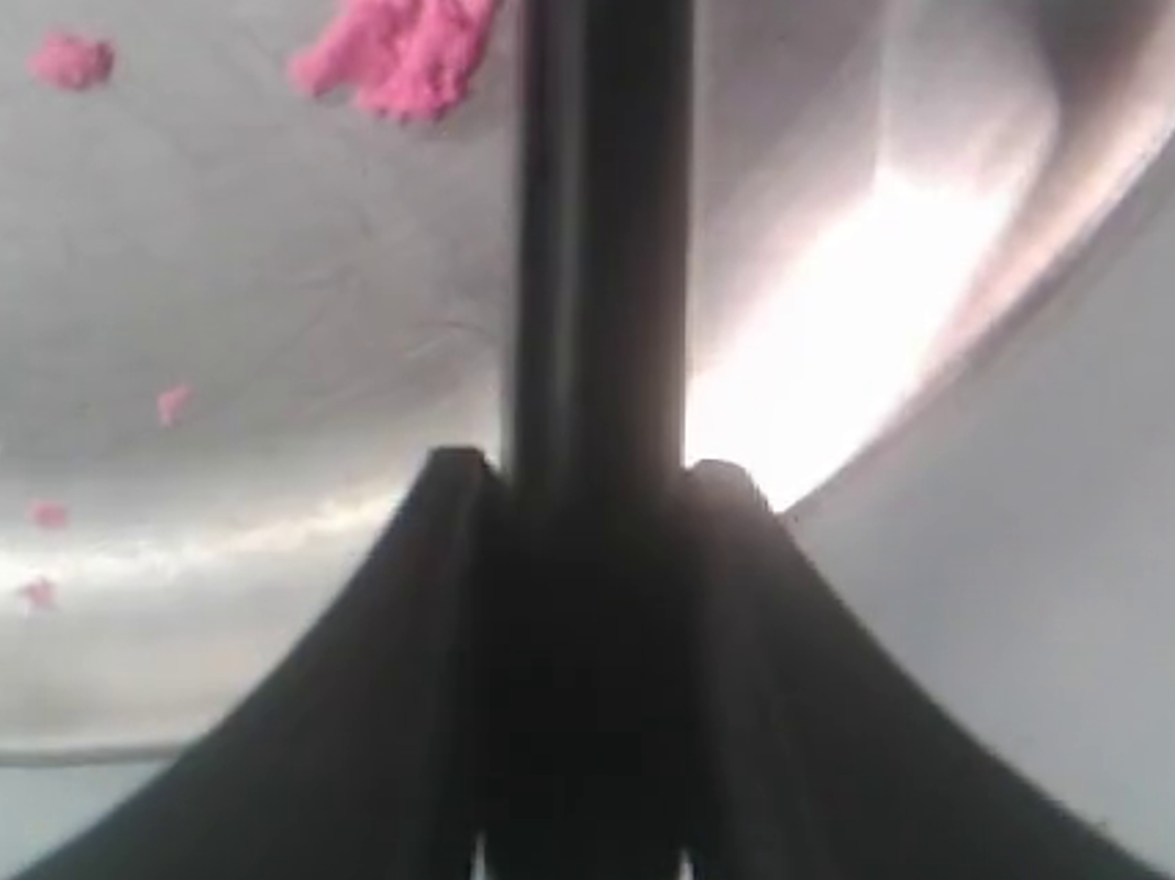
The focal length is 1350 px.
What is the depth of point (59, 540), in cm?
14.9
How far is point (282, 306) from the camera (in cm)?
13.9
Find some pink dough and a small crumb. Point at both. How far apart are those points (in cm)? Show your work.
Pink dough: pixel (405, 45), depth ~ 13.0 cm
Small crumb: pixel (42, 595), depth ~ 15.0 cm
Difference in the image plane ~ 7.1 cm
Depth difference = 15.0 - 13.0 = 2.0 cm
Total distance = sqrt(difference in the image plane**2 + depth difference**2) = sqrt(7.1**2 + 2.0**2) = 7.4 cm
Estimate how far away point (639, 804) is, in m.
0.106
